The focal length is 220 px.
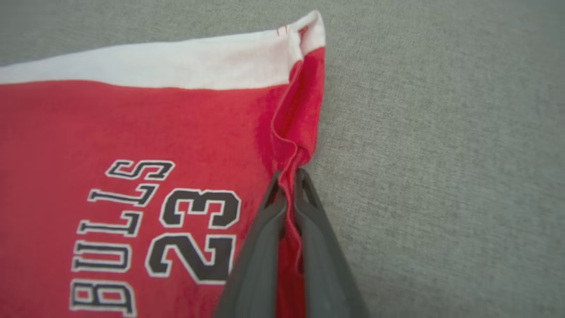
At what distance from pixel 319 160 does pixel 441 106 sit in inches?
2.83

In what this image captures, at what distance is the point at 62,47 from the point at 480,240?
0.266 meters

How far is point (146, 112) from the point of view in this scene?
11.0cm

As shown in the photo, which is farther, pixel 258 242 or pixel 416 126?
pixel 416 126

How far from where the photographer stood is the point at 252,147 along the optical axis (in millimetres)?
102

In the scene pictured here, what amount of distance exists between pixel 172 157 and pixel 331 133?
7.7 centimetres

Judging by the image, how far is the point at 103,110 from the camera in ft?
0.359

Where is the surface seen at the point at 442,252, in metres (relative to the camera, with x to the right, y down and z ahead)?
(0.067, 0.040, 0.090)

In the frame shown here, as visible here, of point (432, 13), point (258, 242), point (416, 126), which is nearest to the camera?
point (258, 242)

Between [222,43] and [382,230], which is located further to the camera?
[222,43]

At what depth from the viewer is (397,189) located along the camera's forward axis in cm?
9.9

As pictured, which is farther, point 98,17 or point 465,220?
point 98,17

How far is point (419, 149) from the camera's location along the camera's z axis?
0.343 ft

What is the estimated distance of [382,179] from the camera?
0.329 feet

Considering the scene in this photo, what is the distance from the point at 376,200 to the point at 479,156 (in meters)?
0.057

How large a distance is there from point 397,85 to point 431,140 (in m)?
0.035

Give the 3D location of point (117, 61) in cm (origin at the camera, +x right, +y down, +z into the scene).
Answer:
(-9.3, -5.4, 11.9)

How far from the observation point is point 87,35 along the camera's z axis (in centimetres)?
14.2

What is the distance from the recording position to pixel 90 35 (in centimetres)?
14.2

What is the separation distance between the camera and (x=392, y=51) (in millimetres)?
127

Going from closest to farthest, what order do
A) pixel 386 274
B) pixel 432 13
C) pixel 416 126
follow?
pixel 386 274 < pixel 416 126 < pixel 432 13

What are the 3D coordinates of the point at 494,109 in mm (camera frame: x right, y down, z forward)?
(112, -26, 112)
